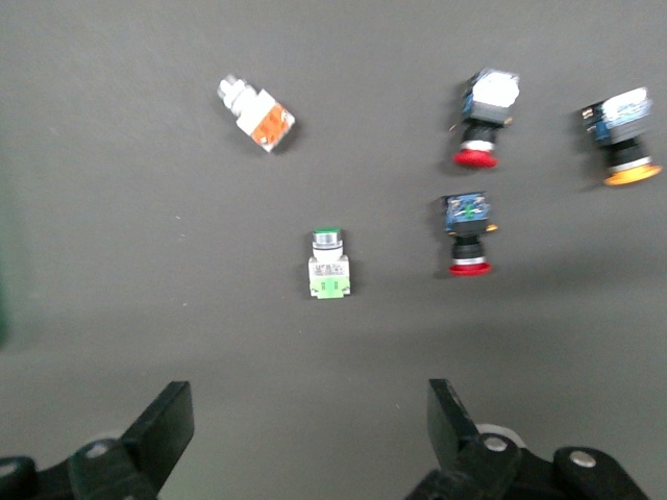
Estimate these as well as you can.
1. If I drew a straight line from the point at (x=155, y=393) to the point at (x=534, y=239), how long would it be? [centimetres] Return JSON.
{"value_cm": 41.4}
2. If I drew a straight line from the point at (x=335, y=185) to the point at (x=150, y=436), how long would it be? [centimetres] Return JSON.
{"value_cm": 29.1}
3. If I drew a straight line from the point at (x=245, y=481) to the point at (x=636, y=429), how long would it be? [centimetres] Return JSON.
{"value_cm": 43.6}
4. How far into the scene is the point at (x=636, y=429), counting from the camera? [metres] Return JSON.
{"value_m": 0.444}
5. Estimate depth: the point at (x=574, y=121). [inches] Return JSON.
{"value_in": 14.7}
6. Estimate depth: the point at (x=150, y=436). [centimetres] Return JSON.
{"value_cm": 11.8}
